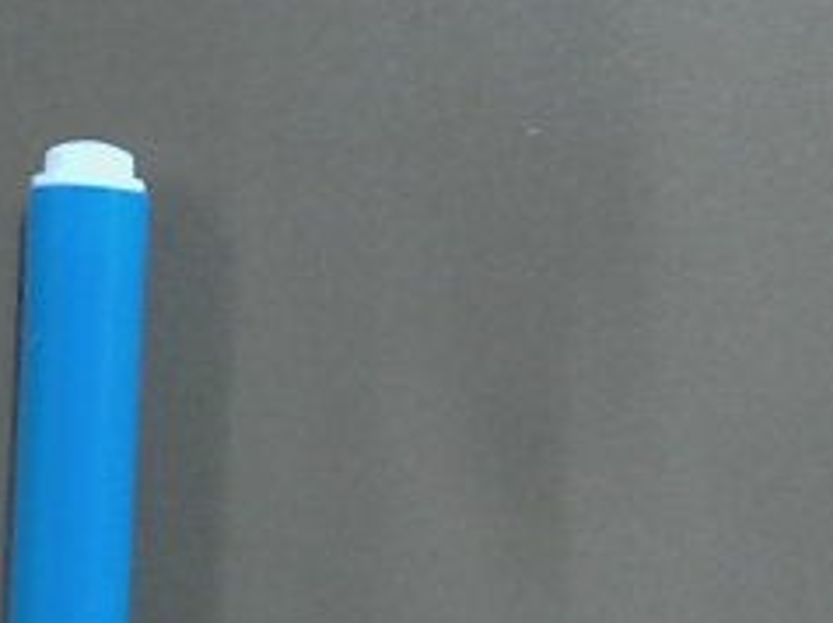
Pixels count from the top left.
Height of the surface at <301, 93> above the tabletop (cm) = 0
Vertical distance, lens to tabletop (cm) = 22
